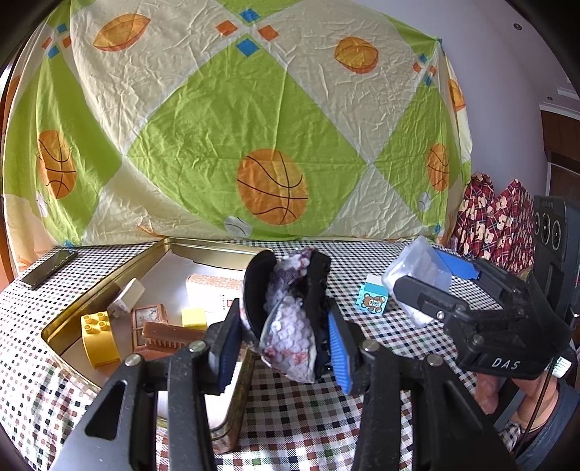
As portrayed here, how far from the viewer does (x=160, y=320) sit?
201mm

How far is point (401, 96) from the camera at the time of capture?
0.440 m

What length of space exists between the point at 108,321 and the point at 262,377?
15.5 centimetres

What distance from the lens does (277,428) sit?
131 mm

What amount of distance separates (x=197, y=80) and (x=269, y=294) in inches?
16.79

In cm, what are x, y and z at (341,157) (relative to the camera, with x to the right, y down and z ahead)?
(13.0, -20.3, 46.0)

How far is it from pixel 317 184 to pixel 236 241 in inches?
8.73

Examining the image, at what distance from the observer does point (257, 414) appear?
0.467 ft

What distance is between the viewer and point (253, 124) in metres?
0.380

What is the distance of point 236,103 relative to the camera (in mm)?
353

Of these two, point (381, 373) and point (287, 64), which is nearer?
point (381, 373)

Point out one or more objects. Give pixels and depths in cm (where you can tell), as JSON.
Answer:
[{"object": "blue bear cube", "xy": [373, 299], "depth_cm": 28.6}, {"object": "phone", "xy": [49, 268]}, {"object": "gold tin tray", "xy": [109, 286], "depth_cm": 21.2}, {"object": "peach box", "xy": [214, 294], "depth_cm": 23.9}, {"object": "clear box", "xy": [413, 266]}, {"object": "yellow brick", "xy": [100, 339]}]

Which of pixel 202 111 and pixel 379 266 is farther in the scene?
pixel 379 266

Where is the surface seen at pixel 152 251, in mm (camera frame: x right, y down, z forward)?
(-210, 6, 311)

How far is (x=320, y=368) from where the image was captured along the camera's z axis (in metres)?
0.093

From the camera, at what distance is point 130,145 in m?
0.324

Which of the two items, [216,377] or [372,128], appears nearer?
[216,377]

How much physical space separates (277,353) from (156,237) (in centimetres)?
44.8
